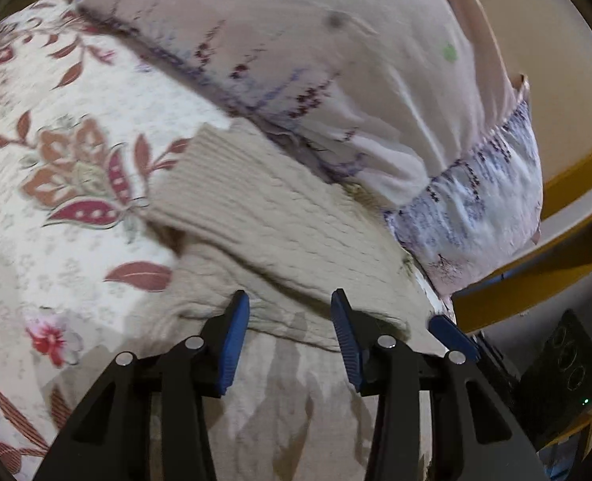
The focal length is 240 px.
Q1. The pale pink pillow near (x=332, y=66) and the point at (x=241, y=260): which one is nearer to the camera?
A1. The point at (x=241, y=260)

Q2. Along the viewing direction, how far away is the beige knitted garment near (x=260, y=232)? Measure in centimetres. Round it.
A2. 15 cm

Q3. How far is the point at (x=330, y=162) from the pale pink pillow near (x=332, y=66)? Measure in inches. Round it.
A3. 4 in

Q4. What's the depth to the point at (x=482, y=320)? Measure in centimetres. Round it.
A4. 139 cm

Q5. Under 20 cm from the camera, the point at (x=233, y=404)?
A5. Yes

